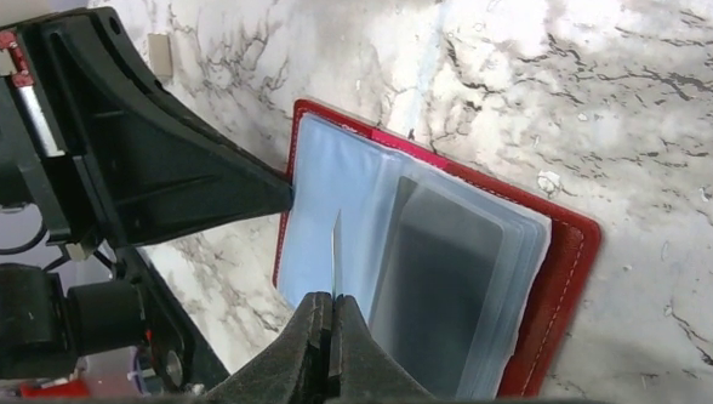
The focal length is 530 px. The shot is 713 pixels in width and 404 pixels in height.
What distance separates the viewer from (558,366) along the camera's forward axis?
16.1 cm

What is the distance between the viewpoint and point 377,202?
8.17 inches

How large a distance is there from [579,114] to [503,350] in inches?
2.96

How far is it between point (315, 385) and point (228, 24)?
27.9 cm

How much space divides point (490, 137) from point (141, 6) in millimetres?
368

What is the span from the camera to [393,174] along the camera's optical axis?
0.664ft

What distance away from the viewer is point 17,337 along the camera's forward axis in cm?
37.6

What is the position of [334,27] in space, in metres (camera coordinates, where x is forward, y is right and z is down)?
(0.239, -0.010, -0.077)

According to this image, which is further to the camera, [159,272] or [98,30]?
[159,272]

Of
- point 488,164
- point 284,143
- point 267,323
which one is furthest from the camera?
point 267,323

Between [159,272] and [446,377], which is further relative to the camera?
[159,272]

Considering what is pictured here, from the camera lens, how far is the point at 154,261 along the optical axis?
466 mm

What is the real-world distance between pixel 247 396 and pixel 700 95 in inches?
4.92

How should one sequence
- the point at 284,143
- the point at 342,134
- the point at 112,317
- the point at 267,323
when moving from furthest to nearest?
the point at 112,317 > the point at 267,323 > the point at 284,143 > the point at 342,134

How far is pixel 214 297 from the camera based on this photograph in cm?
36.9

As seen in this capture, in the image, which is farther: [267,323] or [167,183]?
[267,323]

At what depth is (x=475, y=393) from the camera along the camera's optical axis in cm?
17.5

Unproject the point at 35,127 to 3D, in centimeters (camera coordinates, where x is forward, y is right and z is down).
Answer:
(21.0, -12.8, -2.9)

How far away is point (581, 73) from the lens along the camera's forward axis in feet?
0.498

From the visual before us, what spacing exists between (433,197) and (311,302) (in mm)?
73

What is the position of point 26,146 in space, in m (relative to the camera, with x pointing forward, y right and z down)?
(0.209, -0.132, -0.022)

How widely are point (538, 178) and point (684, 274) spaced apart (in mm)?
49

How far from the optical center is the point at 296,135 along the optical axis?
10.34 inches
